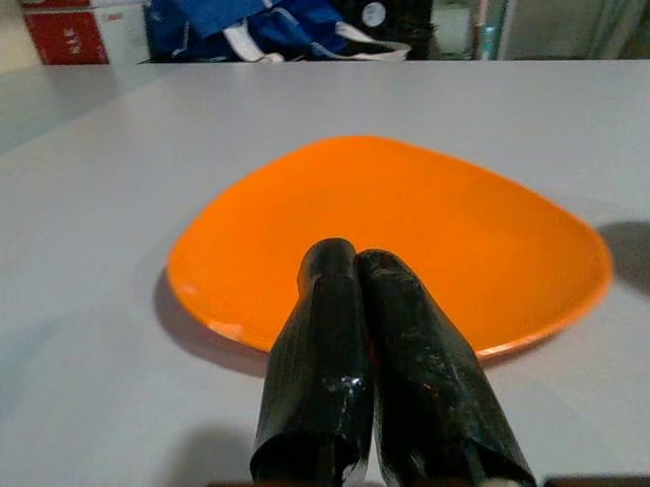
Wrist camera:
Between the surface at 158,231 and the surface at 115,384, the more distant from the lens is the surface at 158,231.
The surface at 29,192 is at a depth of 0.311 meters.
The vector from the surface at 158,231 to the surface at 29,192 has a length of 0.138 meters.
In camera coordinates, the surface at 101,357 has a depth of 0.172 meters.
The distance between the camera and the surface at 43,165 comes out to 0.354 meters.
